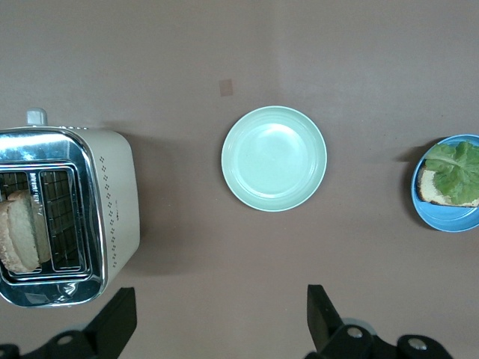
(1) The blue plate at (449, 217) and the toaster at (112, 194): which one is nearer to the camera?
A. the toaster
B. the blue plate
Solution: A. the toaster
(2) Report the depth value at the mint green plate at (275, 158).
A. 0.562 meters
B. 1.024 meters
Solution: A. 0.562 meters
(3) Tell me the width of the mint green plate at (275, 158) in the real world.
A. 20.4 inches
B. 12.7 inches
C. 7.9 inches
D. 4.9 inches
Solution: C. 7.9 inches
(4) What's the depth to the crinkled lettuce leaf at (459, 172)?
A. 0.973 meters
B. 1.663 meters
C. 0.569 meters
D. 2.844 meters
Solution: C. 0.569 meters
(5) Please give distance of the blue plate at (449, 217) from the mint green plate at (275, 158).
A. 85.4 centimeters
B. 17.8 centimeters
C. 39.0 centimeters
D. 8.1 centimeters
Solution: C. 39.0 centimeters
